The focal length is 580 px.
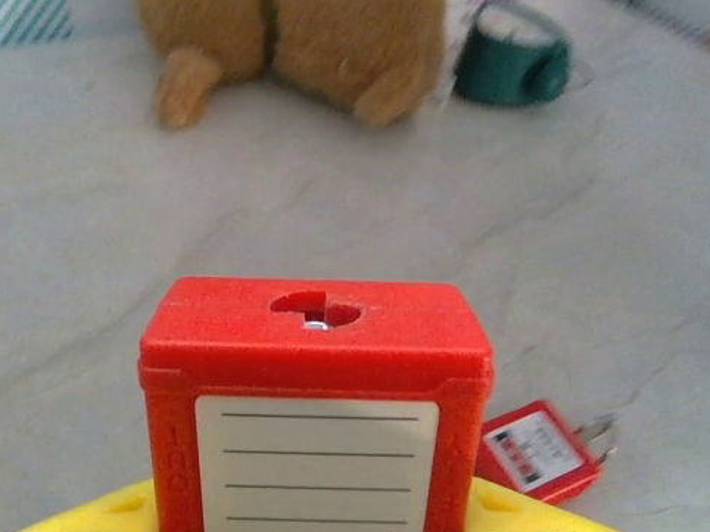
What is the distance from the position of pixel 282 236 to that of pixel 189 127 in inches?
5.15

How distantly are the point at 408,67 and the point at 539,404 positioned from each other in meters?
0.243

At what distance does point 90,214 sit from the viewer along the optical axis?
1.083ft

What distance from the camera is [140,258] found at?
12.24 inches

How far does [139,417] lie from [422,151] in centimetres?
28.2

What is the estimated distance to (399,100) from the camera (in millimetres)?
396

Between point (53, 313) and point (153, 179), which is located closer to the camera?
point (53, 313)

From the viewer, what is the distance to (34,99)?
40.9cm

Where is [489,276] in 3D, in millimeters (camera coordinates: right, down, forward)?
(78, 6, 344)

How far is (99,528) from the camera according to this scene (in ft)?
0.228

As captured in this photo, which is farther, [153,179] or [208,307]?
[153,179]

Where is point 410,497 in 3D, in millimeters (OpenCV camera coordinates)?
(6, 26, 65)

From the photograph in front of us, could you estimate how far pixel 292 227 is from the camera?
0.349 m

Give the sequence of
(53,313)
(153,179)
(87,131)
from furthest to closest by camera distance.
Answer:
1. (87,131)
2. (153,179)
3. (53,313)

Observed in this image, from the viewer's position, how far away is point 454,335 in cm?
6.3

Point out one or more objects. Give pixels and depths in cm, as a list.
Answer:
- counter (19,235): 30.9 cm
- red padlock (314,457): 6.2 cm

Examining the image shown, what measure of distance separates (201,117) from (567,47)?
0.984 feet

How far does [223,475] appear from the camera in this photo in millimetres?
62
